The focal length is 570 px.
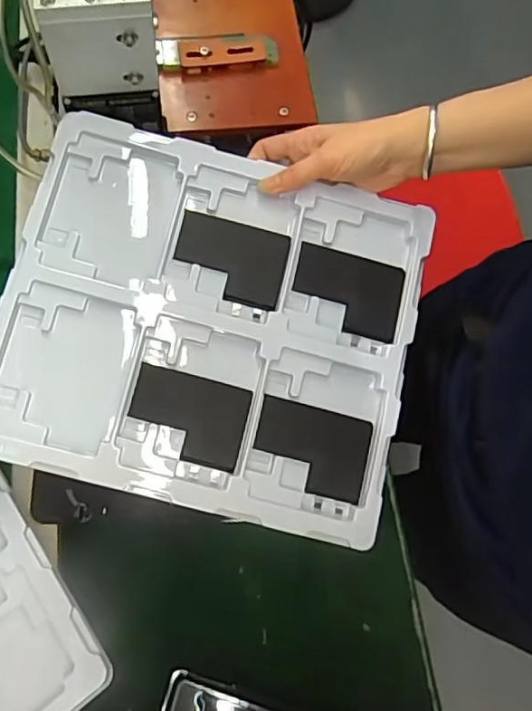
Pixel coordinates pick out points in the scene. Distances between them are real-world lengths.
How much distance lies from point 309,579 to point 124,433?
0.688 feet

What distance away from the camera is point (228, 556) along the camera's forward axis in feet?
1.647

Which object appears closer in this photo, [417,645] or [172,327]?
[172,327]

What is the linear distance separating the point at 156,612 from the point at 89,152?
15.07 inches

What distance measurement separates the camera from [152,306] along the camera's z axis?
43.8 cm

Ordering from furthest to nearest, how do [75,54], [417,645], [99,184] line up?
1. [417,645]
2. [99,184]
3. [75,54]

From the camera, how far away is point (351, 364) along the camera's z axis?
465 mm

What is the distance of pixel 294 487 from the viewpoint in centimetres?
45.1

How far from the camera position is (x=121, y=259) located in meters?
0.443

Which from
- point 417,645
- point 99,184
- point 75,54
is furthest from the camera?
point 417,645

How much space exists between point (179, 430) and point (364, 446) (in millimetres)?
146

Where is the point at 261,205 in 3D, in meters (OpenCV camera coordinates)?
(-0.004, -0.125, 0.470)

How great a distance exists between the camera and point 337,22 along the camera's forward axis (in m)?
1.810

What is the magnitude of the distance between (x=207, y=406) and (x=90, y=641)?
7.32 inches

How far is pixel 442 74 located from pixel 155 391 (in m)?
2.040

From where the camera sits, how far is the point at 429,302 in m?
0.616

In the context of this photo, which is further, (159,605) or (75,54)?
(159,605)

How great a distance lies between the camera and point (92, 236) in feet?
1.448

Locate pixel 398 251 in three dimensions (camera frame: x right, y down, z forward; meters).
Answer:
(0.109, -0.088, 0.492)

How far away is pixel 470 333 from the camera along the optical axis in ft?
1.531

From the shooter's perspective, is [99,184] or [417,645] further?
[417,645]

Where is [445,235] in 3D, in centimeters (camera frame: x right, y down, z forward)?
(17.7, -12.2, 59.2)

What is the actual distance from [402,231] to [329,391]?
0.150m
